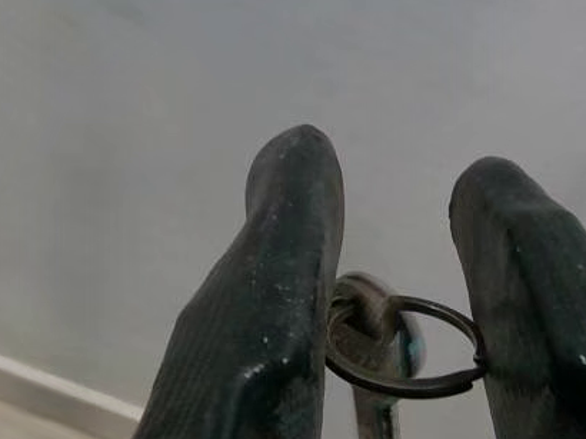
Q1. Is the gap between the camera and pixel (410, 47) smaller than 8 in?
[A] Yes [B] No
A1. B

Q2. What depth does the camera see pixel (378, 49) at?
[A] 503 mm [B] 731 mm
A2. A

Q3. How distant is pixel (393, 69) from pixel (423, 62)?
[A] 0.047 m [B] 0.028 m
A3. B

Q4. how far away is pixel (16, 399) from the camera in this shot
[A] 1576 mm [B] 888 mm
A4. B

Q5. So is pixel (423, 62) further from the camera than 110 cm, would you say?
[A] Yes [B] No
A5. B

